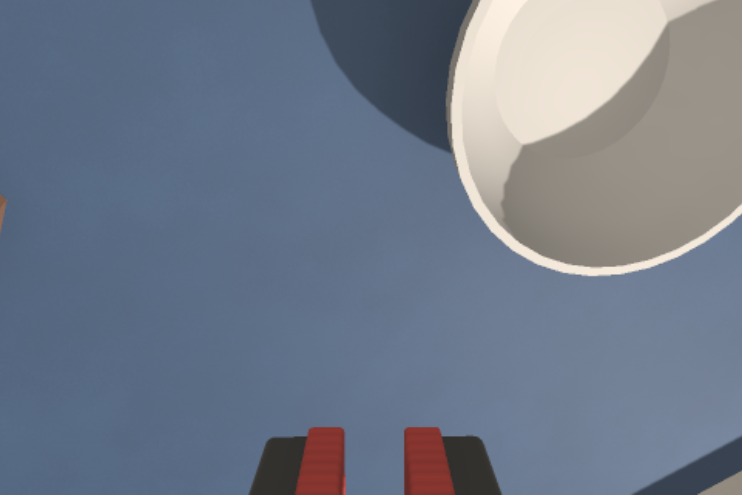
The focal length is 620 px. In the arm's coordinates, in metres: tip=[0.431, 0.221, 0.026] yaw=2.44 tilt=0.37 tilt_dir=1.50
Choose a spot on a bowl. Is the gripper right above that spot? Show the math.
Bowl: at (611, 84)
Where the gripper would land: (298, 215)
Error right in the picture: about 0.108 m
Error up in the picture: about 0.038 m
Picture right, in the arm's axes = (cos(yaw), sin(yaw)) = (cos(2.44), sin(2.44)) = (-0.764, 0.645)
Picture up, in the arm's axes = (-sin(yaw), cos(yaw)) = (-0.645, -0.764)
Move = error right * picture right + error up * picture up = 0.108 * (-0.764, 0.645) + 0.038 * (-0.645, -0.764) = (-0.107, 0.041) m
New position = tip + move = (0.431, 0.221) + (-0.107, 0.041) = (0.324, 0.262) m
Distance to move = sqrt((-0.107)^2 + 0.041^2) = 0.115 m
Lined up (within 0.02 m)? 0.115 >= 0.02, so no
